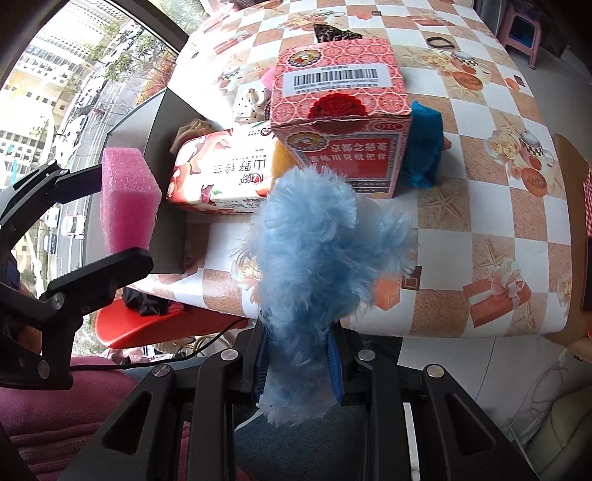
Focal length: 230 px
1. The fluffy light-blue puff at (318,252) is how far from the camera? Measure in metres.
The fluffy light-blue puff at (318,252) sits about 0.101 metres away.
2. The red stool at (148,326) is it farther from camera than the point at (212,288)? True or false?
True
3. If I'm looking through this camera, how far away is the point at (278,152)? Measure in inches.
It's 8.4 inches away.
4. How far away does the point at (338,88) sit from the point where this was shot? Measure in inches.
Around 4.0 inches.
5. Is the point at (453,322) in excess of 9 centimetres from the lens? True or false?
True
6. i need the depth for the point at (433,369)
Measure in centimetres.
That's 6.4 centimetres.
